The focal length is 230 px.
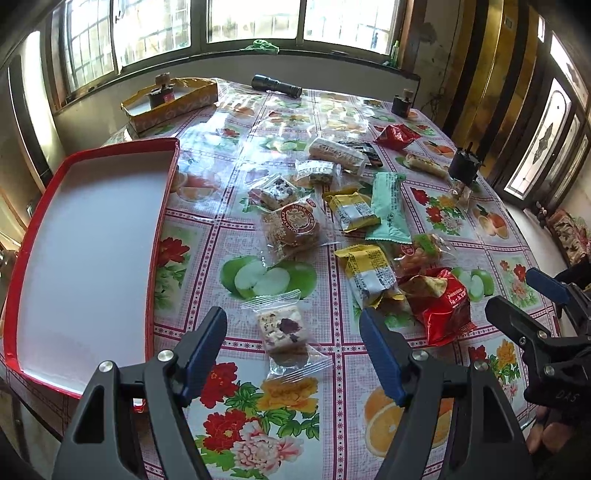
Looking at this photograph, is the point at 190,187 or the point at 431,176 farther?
the point at 431,176

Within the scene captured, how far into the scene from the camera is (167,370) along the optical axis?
6.4 centimetres

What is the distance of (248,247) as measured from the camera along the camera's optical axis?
223 millimetres

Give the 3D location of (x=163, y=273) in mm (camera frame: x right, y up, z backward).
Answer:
(-122, -22, -188)

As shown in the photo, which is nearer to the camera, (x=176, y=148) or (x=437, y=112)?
(x=176, y=148)

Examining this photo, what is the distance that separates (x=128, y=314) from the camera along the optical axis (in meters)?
0.149

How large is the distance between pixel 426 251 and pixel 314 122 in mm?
359

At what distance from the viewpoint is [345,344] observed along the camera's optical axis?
0.170m

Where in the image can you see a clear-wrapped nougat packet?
(284, 328)

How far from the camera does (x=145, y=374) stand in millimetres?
58

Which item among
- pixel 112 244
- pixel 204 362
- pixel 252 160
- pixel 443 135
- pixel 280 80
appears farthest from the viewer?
pixel 280 80

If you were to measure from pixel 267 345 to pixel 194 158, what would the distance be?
0.268 m

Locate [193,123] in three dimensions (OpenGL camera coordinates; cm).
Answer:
(-17.6, 22.4, -33.1)

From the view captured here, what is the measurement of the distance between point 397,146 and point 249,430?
0.474 metres

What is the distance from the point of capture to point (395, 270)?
217 millimetres

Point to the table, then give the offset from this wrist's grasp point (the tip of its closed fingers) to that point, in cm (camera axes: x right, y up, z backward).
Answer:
(207, 240), offset (-8.7, 4.4, -9.0)

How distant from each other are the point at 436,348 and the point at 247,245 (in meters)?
0.209

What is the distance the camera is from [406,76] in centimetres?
98.4

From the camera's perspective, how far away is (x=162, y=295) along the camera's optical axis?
0.177 meters
